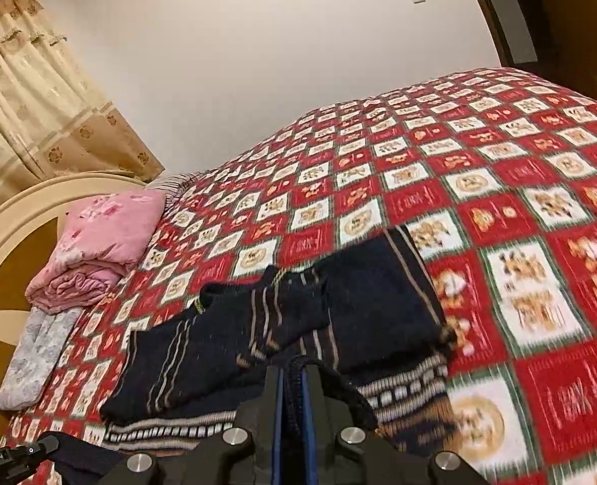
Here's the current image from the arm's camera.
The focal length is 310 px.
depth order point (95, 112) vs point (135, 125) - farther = point (135, 125)
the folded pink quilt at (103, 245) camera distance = 84 cm
